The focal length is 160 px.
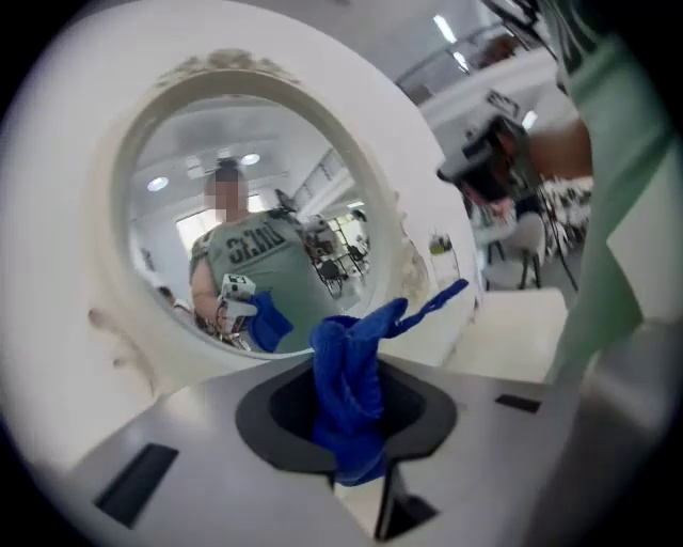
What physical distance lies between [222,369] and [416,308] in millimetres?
439

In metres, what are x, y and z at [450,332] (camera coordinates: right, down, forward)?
(0.258, 0.143, 0.325)

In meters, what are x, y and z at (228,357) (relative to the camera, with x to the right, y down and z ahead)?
(-0.151, 0.115, 0.178)

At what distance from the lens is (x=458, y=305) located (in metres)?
0.38

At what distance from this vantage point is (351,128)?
31.4 cm

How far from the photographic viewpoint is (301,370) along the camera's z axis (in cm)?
7.7

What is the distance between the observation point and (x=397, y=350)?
1.086 ft

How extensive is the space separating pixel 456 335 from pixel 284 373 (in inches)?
15.78

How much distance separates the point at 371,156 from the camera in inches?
13.60

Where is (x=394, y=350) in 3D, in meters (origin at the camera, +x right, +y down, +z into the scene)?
(0.120, 0.177, 0.334)

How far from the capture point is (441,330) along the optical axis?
33.9 centimetres

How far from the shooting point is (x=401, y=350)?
329mm

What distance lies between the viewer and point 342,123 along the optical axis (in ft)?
0.98

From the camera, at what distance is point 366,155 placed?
335 millimetres
